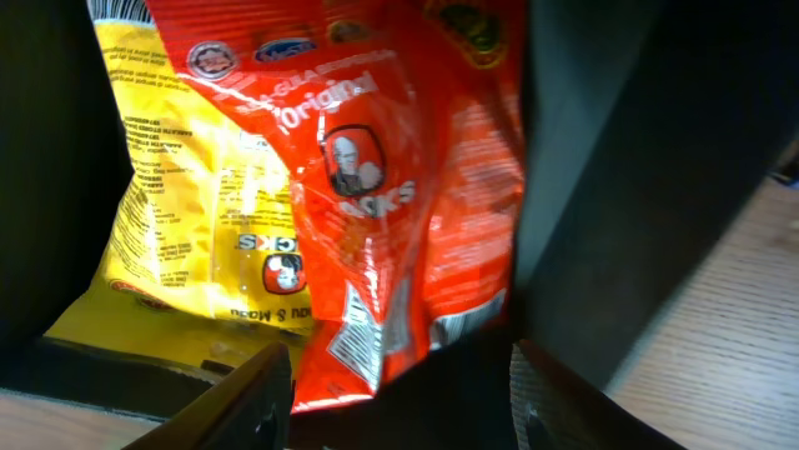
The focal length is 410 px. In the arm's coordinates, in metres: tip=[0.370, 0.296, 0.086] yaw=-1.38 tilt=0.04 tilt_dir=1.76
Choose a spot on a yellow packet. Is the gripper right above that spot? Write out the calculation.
Yellow packet: at (204, 254)
Where the gripper would land: (400, 296)
Error right in the picture ~ -0.070 m
Error up in the picture ~ 0.002 m
Picture right, in the arm's axes = (cos(yaw), sin(yaw)) = (cos(-1.38), sin(-1.38)) = (0.190, -0.982)
Picture up, in the arm's axes = (-sin(yaw), cos(yaw)) = (0.982, 0.190)
Move = error right * picture right + error up * picture up = -0.070 * (0.190, -0.982) + 0.002 * (0.982, 0.190) = (-0.011, 0.069) m
Goal = tip + move = (0.370, 0.296) + (-0.011, 0.069) = (0.359, 0.365) m
Distance to move = sqrt((-0.011)**2 + 0.069**2) = 0.070 m
Lined up (within 0.02 m)? 0.070 >= 0.02, so no
